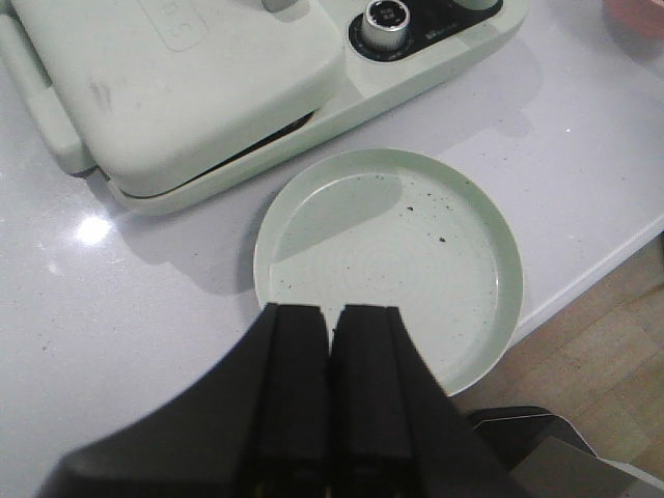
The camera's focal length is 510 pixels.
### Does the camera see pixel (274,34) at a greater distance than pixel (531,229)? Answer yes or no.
No

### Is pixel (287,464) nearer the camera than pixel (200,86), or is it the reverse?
Pixel (287,464)

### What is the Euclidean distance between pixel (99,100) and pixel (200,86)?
5.7 centimetres

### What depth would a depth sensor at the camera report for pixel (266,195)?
38.7 centimetres

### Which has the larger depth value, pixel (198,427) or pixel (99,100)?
Pixel (99,100)

